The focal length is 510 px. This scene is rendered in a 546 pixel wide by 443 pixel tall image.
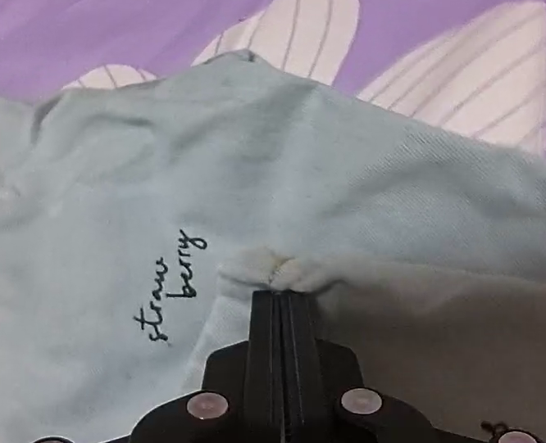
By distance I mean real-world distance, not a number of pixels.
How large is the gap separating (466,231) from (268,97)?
5.8cm

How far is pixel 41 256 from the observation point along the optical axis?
0.458 ft

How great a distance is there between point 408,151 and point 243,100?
0.045 m

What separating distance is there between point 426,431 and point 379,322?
0.038 metres

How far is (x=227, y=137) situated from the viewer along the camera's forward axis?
128 millimetres

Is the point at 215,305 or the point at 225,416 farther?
the point at 215,305

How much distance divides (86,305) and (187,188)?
0.139 feet

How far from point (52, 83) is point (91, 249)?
0.319ft

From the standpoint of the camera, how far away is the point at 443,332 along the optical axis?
0.100 m

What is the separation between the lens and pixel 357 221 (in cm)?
11.3

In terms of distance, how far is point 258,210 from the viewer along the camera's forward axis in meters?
0.124

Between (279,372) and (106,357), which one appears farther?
(106,357)

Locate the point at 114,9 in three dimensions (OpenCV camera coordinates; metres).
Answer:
(-0.072, -0.095, 0.205)

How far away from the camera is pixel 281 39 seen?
6.35 inches

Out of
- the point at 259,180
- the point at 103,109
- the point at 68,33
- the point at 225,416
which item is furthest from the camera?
the point at 68,33

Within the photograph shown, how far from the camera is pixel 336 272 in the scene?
0.109m

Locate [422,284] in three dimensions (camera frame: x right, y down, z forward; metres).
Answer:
(0.031, 0.014, 0.103)

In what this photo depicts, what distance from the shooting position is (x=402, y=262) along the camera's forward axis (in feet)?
0.350

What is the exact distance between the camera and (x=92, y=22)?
206 mm

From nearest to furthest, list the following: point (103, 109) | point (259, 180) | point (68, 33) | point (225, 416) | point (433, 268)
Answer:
point (225, 416) → point (433, 268) → point (259, 180) → point (103, 109) → point (68, 33)

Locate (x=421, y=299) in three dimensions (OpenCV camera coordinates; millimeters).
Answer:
(31, 17, 102)
